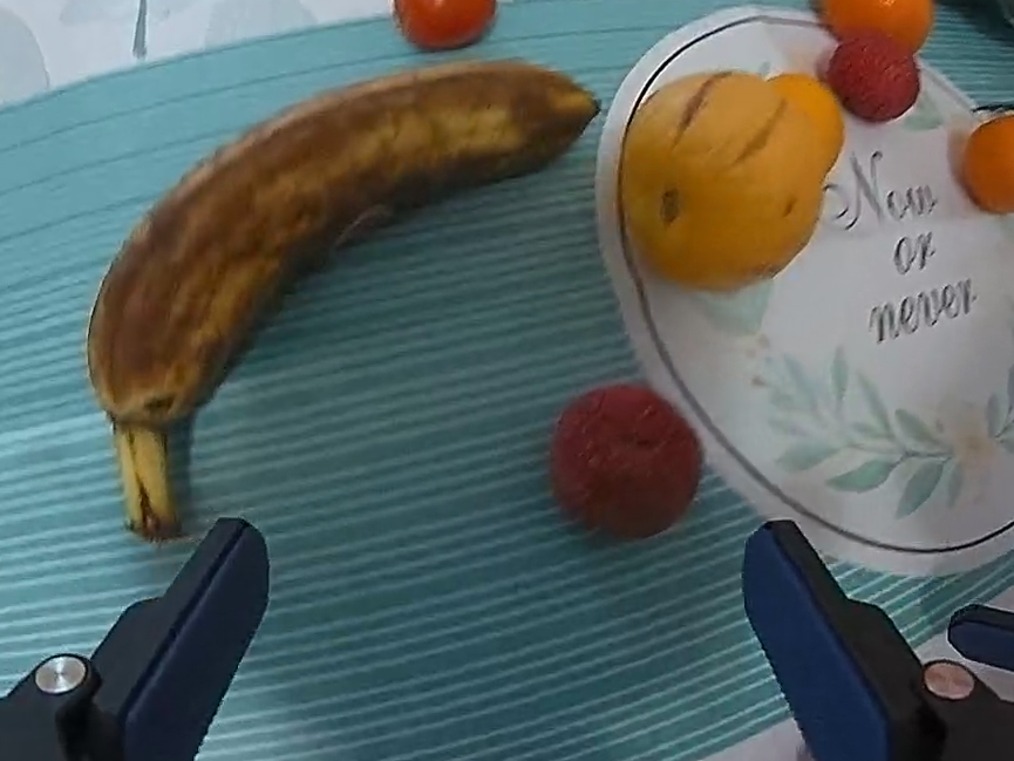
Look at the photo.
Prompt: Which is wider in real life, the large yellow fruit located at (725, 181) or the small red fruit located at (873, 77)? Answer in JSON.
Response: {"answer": "large yellow fruit"}

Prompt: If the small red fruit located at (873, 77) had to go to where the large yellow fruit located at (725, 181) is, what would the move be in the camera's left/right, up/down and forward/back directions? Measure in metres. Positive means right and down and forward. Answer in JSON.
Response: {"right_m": -0.075, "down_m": 0.052, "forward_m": -0.055}

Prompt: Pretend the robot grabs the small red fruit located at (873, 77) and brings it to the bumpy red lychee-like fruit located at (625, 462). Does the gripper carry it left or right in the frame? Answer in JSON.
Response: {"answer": "left"}

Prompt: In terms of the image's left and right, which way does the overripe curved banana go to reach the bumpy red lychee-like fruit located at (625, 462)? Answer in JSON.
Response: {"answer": "right"}

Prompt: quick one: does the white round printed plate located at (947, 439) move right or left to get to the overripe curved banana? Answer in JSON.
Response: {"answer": "left"}

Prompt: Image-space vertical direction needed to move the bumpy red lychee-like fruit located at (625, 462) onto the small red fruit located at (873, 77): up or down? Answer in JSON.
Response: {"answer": "up"}

